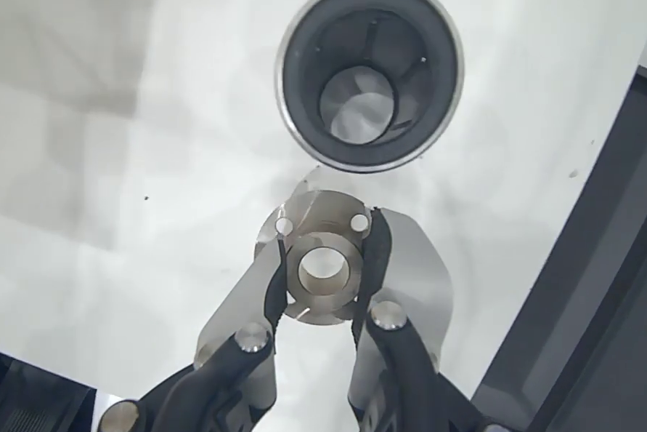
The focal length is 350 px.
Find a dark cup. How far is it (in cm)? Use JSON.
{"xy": [298, 81], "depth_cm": 9.9}
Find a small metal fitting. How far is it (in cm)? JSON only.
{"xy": [320, 219], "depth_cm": 12.5}
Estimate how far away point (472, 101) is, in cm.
15.2
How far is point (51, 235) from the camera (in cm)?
19.7
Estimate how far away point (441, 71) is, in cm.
9.2
